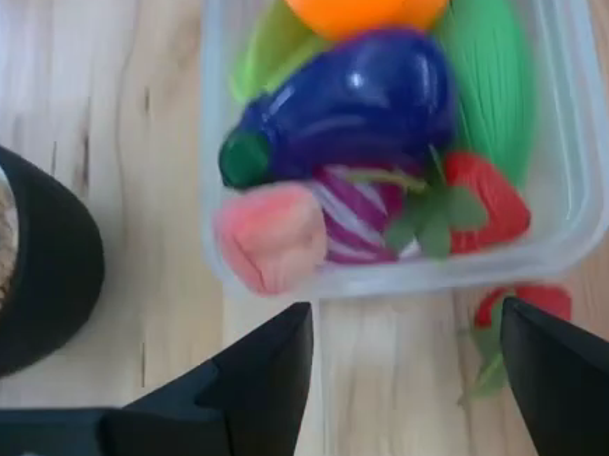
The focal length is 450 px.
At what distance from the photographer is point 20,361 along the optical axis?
19.0 centimetres

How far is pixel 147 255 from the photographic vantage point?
0.729 ft

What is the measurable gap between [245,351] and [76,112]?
0.228m

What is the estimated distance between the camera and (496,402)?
0.154 m

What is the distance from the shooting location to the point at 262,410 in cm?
7.1

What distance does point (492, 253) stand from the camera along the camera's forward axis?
0.116m

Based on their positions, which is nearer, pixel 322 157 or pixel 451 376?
pixel 322 157

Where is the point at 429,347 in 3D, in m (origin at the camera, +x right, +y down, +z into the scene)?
(0.047, 0.045, 0.166)

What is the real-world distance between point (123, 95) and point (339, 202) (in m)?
0.170

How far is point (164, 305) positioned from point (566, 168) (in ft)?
0.566

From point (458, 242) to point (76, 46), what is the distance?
0.824ft

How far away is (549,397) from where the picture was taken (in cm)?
7.7

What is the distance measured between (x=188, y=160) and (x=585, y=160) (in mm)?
173

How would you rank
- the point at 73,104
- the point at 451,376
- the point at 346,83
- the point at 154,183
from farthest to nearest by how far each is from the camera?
1. the point at 73,104
2. the point at 154,183
3. the point at 451,376
4. the point at 346,83

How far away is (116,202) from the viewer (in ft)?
0.776

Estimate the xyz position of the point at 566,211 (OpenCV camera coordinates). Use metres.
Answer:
(0.071, -0.005, 0.116)

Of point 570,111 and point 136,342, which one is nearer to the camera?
point 570,111

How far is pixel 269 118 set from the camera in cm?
12.8

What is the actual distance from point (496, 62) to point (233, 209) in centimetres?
9.0

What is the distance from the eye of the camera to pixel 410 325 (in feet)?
0.560

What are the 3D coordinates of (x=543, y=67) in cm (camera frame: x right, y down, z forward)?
(8.0, -5.4, 14.4)

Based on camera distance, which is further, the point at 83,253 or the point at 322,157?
the point at 83,253

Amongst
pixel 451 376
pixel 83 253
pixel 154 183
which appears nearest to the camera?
pixel 451 376
